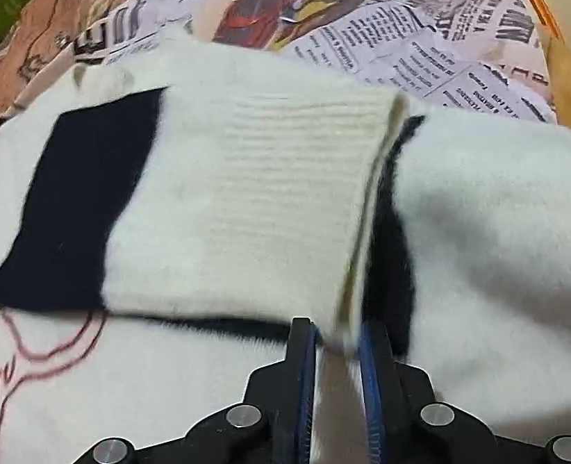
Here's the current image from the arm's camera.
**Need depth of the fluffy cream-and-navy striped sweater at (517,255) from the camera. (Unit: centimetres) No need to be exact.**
9 centimetres

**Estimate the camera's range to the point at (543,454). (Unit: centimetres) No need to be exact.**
6 centimetres

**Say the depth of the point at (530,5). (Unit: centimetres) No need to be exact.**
27 centimetres

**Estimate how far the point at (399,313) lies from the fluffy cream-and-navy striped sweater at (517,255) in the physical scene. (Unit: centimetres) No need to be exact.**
4 centimetres

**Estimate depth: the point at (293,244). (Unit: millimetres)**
134 millimetres

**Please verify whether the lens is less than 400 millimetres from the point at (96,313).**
yes

